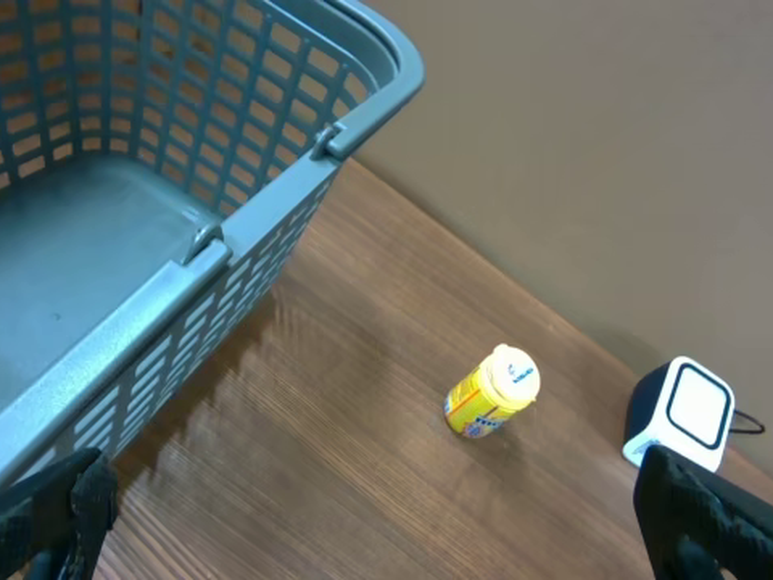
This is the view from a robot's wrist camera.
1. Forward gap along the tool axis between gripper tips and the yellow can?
31.0 centimeters
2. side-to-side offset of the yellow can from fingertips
right: 10.9 centimeters
